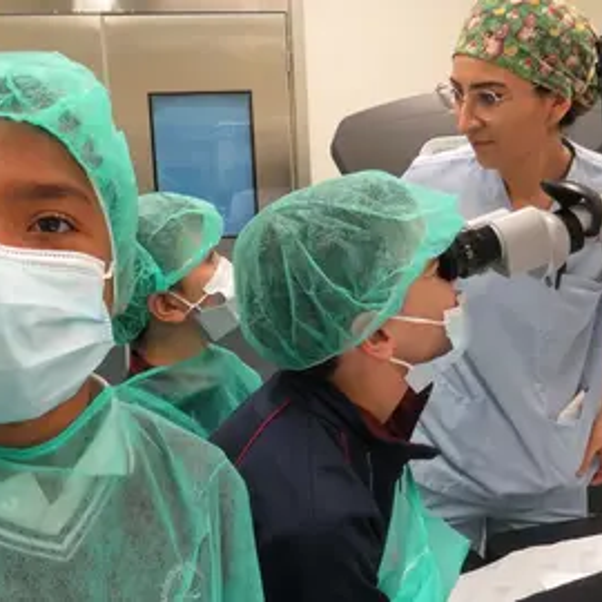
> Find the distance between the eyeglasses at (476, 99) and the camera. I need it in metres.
1.384m
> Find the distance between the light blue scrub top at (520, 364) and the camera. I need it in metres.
1.396m
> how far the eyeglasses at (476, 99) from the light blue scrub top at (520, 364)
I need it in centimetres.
32.5cm
